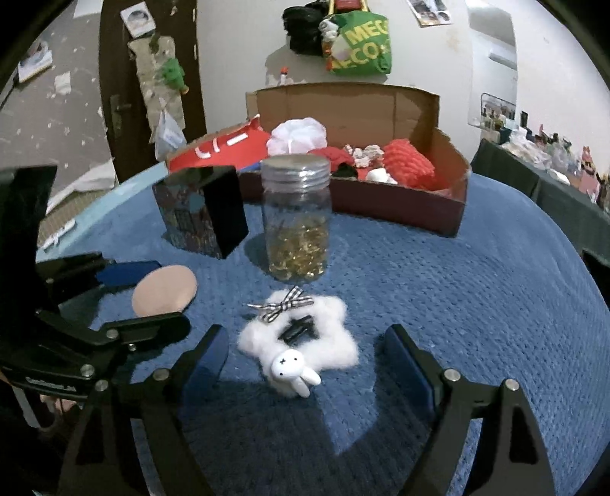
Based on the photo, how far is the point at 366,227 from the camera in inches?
8.02

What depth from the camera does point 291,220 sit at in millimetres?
131

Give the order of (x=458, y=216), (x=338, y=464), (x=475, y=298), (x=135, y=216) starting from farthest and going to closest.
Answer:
1. (x=135, y=216)
2. (x=458, y=216)
3. (x=475, y=298)
4. (x=338, y=464)

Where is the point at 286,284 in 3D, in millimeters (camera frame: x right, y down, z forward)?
(-13, 13, 158)

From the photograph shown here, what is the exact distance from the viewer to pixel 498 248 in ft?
0.57

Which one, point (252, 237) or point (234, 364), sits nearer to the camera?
point (234, 364)

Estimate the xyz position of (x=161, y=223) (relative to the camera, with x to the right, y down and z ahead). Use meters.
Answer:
(-0.172, -0.050, 0.237)

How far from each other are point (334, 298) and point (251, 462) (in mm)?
99

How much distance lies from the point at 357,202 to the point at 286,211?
0.10 metres

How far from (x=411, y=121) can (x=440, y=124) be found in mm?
960

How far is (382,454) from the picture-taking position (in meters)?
0.07

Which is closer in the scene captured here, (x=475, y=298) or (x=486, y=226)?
(x=475, y=298)

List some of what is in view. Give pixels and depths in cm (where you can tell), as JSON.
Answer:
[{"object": "fluffy white hair clip", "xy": [302, 342]}, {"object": "cardboard box", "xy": [438, 205], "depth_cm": 17.1}]

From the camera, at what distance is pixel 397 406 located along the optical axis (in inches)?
3.53

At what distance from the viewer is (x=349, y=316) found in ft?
0.44

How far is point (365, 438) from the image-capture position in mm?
80

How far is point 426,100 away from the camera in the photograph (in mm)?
290

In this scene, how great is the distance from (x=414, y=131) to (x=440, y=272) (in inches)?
12.46
